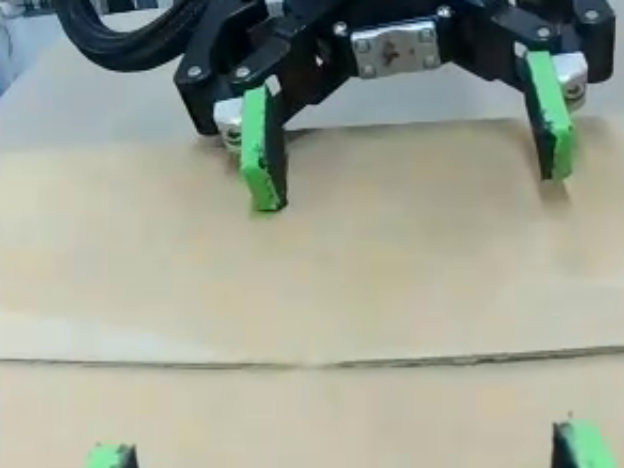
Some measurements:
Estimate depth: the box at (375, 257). roughly 22.2 cm
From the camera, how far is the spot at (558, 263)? roughly 21.1 cm
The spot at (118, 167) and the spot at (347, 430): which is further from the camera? the spot at (118, 167)
